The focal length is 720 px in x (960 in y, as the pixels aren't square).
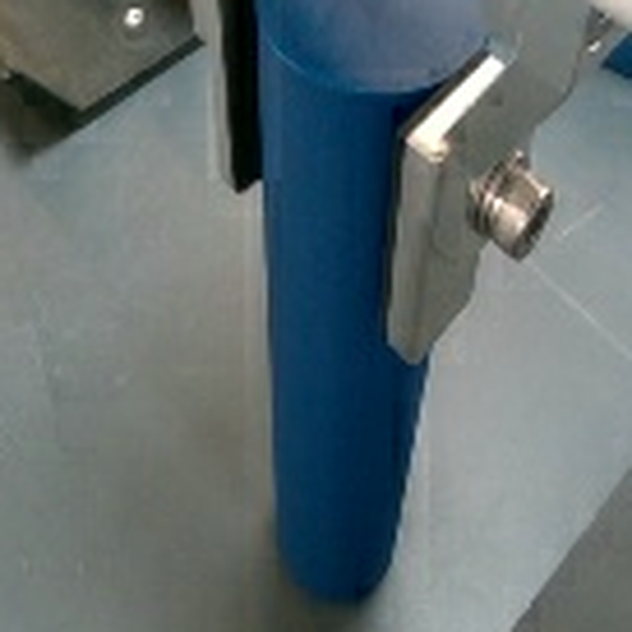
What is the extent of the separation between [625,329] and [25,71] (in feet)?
0.85

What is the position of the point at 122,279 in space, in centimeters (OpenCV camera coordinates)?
(-7.8, -1.1, 29.1)

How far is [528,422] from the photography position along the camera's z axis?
0.26 meters

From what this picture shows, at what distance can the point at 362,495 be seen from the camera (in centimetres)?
18.8

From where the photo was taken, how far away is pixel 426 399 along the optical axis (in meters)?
0.27

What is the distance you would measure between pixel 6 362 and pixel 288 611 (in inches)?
5.13

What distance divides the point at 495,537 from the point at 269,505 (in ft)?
0.25

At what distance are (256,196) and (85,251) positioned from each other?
0.07m

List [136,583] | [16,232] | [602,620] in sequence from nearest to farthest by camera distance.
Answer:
[602,620], [136,583], [16,232]

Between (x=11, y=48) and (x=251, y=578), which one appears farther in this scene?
(x=11, y=48)

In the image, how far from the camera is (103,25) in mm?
362

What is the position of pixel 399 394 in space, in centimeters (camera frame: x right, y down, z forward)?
(1.9, 1.4, 16.7)

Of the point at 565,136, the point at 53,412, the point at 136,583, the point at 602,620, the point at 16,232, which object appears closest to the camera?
the point at 602,620

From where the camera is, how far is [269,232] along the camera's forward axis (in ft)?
0.49

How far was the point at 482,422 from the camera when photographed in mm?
262

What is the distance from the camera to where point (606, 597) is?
0.20m

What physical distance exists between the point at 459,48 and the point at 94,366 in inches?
7.48

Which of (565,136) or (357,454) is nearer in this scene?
(357,454)

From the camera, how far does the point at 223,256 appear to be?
0.979 feet

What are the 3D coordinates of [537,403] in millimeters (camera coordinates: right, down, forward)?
(82, 25, 267)

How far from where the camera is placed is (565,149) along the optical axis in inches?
13.21

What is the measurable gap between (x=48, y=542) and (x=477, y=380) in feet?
0.52

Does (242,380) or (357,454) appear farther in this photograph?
(242,380)
